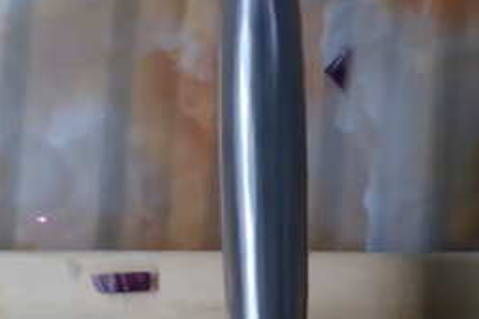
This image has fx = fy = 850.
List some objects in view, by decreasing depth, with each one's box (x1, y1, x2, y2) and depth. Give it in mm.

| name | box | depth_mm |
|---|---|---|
| purple onion piece | [325, 45, 353, 90] | 307 |
| purple onion piece | [92, 272, 156, 295] | 287 |

